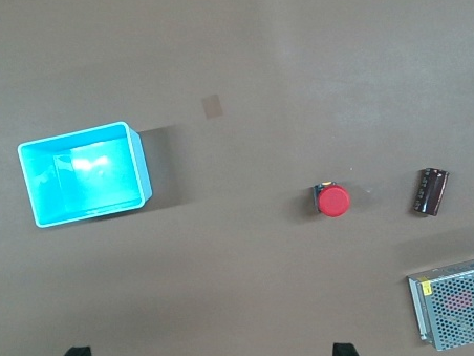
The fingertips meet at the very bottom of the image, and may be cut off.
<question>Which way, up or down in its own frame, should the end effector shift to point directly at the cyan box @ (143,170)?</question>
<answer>up</answer>
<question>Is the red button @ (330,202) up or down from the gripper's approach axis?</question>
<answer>up</answer>
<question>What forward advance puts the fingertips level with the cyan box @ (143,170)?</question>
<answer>around 38.6 centimeters</answer>
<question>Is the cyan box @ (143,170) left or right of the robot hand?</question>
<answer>left</answer>
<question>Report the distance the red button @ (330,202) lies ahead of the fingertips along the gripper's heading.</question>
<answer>around 33.2 centimeters</answer>
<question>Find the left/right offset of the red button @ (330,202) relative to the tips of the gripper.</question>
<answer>right 11.9 centimeters</answer>
